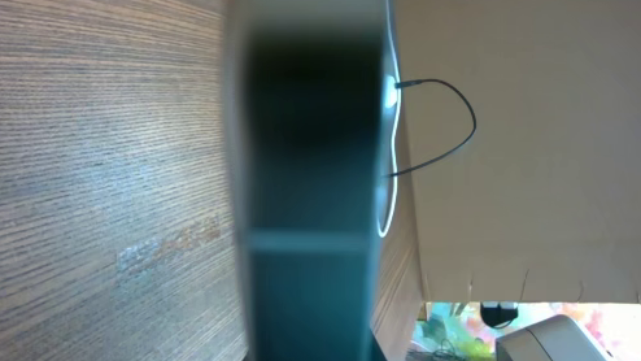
Range to pixel (171, 300)? Answer: 24.4 centimetres
What's the 3D distance pixel (459, 231) to pixel (432, 143)? Answer: 21.1 centimetres
depth from camera for pixel (450, 183) Answer: 94.3 centimetres
what depth is pixel (145, 109) at Answer: 23.6 centimetres
